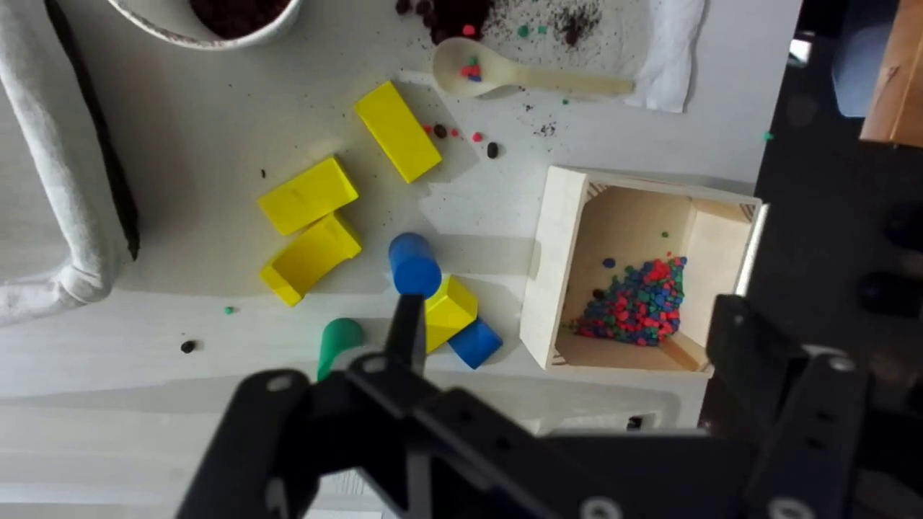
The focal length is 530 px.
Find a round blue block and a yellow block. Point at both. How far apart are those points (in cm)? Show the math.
Round blue block: at (414, 271), depth ≈ 32.0 cm
Yellow block: at (395, 128), depth ≈ 33.9 cm
Gap in the image plane ≈ 9.2 cm
Depth gap = 33.9 − 32.0 = 1.9 cm
Total distance = √(gap in the image plane² + depth gap²) = √(9.2² + 1.9²) = 9.4 cm
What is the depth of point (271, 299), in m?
0.37
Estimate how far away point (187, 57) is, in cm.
31.9
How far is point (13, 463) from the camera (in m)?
0.36
